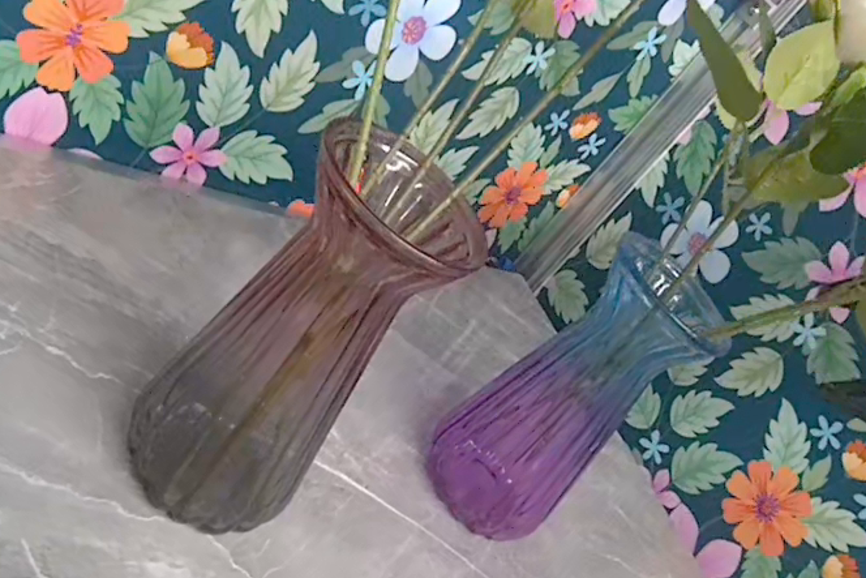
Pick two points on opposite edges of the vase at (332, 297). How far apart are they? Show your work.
True size ≈ 23.1 cm
Edges: (175, 519), (430, 160)
Size in pixels = √((430 - 175)² + (519 - 160)²) = 440 px
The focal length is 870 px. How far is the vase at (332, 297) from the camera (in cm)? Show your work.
Depth = focal length · true size / size in pixels = 870 · 23.1 / 440 = 45.7 cm
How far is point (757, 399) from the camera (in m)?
0.93
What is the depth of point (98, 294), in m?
0.56
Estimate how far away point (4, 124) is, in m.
0.62
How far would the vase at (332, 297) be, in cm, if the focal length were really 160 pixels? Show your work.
Depth = focal length · true size / size in pixels = 160 · 23.1 / 440 = 8.4 cm
